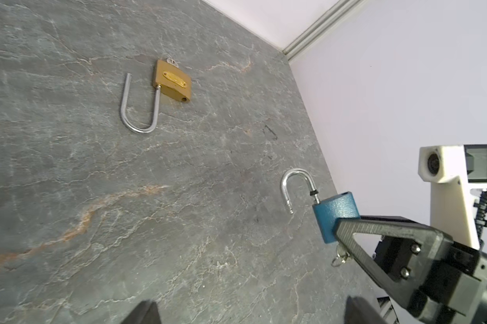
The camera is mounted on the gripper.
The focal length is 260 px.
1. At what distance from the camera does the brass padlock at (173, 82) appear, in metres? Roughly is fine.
~0.39 metres
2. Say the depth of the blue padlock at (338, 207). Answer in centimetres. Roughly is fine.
~24 centimetres
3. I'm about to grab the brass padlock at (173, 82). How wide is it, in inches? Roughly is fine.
~2 inches
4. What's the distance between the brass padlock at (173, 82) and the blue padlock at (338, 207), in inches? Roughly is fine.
~11 inches
